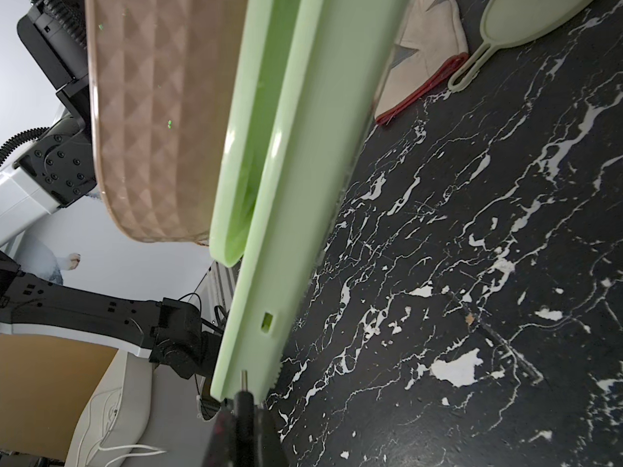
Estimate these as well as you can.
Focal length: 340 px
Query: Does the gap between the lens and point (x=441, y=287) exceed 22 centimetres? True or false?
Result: true
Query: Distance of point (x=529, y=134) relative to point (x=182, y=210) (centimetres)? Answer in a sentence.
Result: A straight line from point (x=182, y=210) to point (x=529, y=134) would be 34.4 centimetres long.
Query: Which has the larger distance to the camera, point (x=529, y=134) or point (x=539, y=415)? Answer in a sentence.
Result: In terms of distance to the camera, between point (x=529, y=134) and point (x=539, y=415) the larger belongs to point (x=529, y=134).
